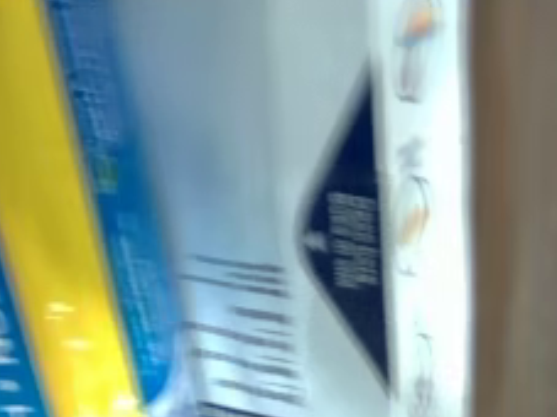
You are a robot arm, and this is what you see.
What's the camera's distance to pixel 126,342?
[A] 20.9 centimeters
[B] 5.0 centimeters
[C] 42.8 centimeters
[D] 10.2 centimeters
[D] 10.2 centimeters

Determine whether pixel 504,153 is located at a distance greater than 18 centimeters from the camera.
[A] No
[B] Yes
[B] Yes

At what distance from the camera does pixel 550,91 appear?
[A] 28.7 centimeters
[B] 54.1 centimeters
[A] 28.7 centimeters

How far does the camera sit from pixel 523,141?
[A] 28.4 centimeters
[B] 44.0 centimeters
[A] 28.4 centimeters

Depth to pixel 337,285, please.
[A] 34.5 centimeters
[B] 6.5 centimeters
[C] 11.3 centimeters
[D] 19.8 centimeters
[C] 11.3 centimeters

